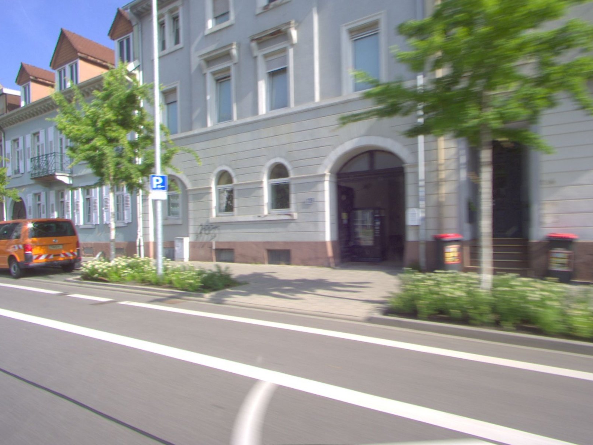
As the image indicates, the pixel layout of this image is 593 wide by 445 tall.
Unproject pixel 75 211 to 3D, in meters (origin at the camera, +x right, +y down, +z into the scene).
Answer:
(-12.00, -0.55, 20.45)

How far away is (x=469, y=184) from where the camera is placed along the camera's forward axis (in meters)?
10.4

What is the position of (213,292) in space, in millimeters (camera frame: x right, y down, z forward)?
(-2014, 1656, 8970)

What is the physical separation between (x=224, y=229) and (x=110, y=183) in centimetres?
425

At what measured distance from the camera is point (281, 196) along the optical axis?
19.8 metres

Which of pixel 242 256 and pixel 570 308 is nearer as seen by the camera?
pixel 570 308

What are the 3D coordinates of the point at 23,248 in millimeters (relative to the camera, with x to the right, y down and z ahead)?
(-9273, 863, 12807)

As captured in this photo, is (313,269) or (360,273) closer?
(360,273)

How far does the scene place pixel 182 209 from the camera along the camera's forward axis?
52.4 ft

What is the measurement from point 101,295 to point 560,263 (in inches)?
436

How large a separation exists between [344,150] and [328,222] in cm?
227

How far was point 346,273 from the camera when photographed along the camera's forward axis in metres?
10.6

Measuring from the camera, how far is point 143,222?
17239 mm

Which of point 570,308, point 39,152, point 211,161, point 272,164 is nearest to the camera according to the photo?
point 570,308

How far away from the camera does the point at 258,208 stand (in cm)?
1341

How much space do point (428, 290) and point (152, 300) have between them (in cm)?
620

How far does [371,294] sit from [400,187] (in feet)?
39.8

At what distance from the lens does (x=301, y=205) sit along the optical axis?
1239 centimetres

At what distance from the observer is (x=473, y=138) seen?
6.46m

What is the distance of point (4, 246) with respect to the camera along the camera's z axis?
44.1 ft

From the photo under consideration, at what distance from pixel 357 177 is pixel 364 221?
5.99 feet

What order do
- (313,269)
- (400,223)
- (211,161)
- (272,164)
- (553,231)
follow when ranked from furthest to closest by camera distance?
(400,223)
(211,161)
(272,164)
(313,269)
(553,231)

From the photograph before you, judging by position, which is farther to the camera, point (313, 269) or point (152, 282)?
point (313, 269)
